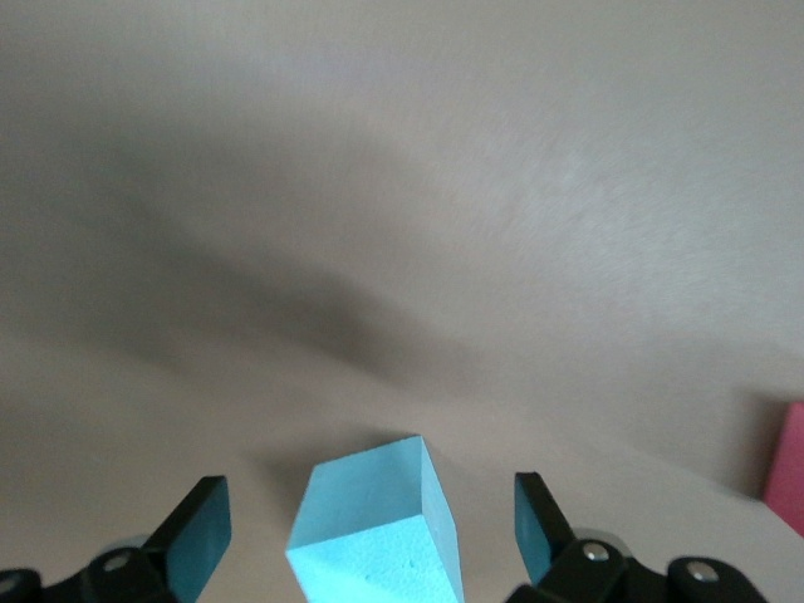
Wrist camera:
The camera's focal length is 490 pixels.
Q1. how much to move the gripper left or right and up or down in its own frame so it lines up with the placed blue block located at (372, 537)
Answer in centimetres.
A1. Shift 0.2 cm left and 3.6 cm down.

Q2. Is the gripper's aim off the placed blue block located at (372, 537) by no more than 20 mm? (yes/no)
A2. no

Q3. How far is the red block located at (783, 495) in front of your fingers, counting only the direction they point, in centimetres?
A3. Around 6.8 cm forward.

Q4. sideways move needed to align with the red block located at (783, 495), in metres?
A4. Maybe 0.199 m right.

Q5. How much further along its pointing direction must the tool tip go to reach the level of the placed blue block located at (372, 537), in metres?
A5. 0.025 m.

